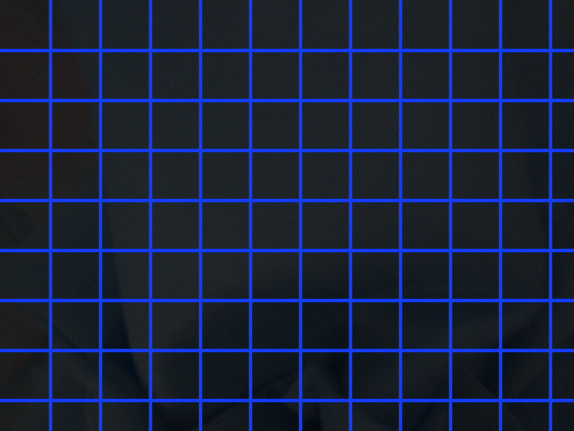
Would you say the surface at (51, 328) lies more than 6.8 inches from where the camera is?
Nope.
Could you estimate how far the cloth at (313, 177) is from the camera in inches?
2.5 inches.
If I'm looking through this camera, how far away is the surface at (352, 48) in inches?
2.6 inches.
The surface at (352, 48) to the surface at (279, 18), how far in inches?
0.6 inches.
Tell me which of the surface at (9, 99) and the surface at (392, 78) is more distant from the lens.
The surface at (9, 99).
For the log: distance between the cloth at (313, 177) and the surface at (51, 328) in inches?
3.0 inches.
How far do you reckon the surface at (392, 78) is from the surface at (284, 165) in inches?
1.1 inches.
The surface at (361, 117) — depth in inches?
2.5 inches.
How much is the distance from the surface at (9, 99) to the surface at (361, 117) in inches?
15.0 inches.
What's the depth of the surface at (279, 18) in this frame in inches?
2.7 inches.
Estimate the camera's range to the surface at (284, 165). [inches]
2.6 inches.
